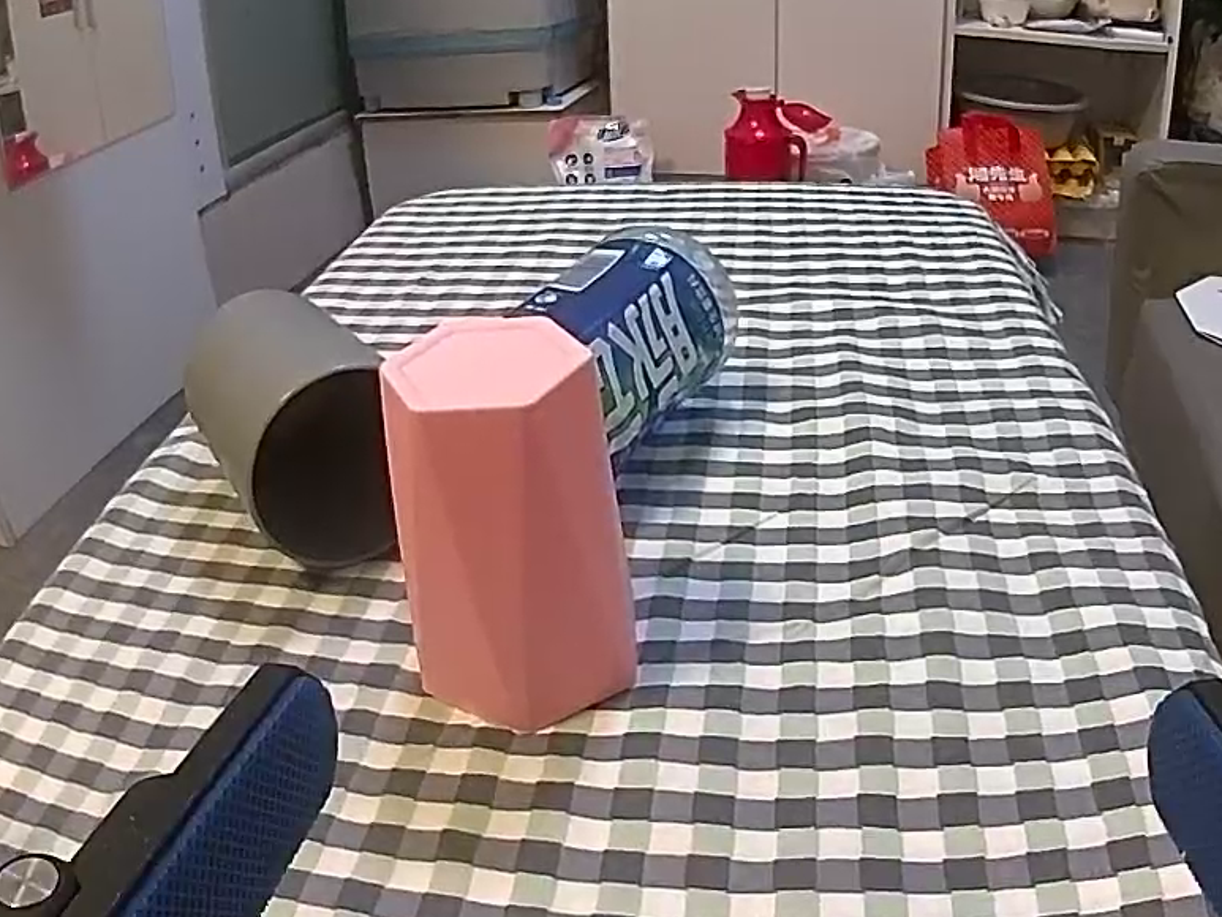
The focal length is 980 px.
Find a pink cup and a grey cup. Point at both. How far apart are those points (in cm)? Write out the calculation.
Pink cup: pixel (498, 441), depth: about 21.4 cm
Grey cup: pixel (279, 378), depth: about 27.8 cm
Gap across the image: about 9.1 cm
Depth gap = 27.8 - 21.4 = 6.4 cm
Straight-line distance = sqrt(gap across the image^2 + depth gap^2) = sqrt(9.1^2 + 6.4^2) = 11.1 cm
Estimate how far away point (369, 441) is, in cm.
32.8
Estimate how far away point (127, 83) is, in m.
1.254
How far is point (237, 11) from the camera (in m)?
1.561
